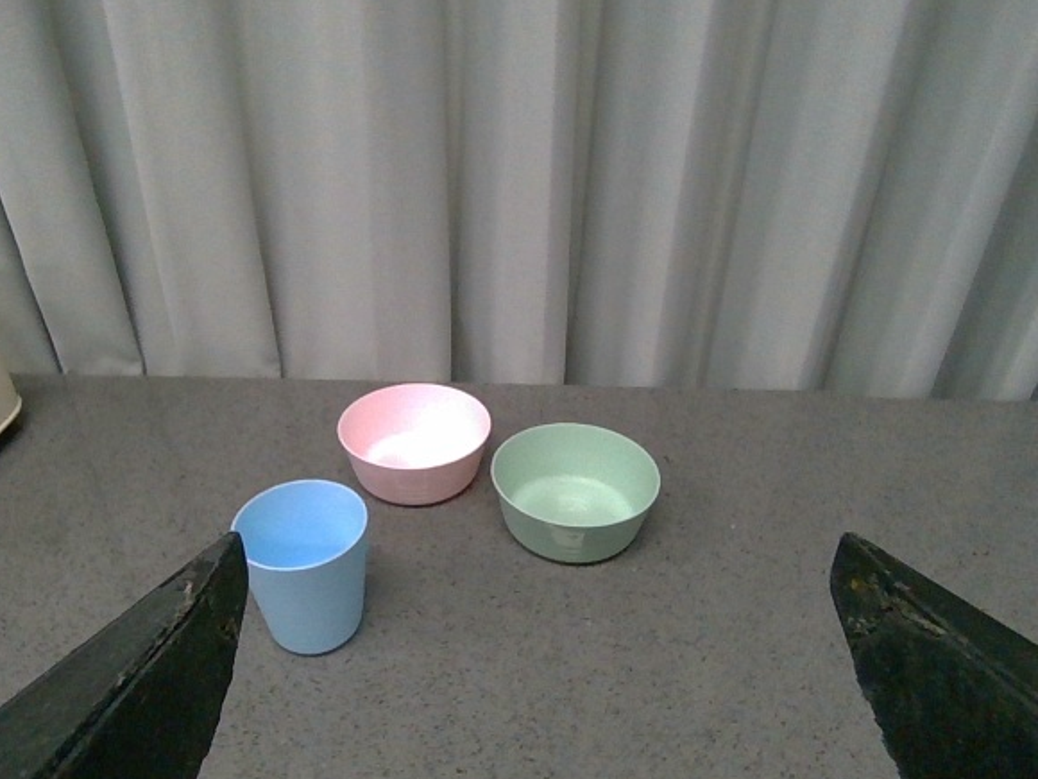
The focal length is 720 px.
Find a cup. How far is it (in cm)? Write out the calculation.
Location: (305, 527)
Endpoints: (288, 483), (338, 646)
Apparent size = √((338 - 288)² + (646 - 483)²) = 170 px
Real size ≈ 10.2 cm
Distance = focal length · real size / apparent size = 720 · 10.2 / 170 = 43.2 cm
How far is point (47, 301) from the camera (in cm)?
67.0
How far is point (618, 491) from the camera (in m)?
0.53
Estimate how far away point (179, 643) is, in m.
0.08
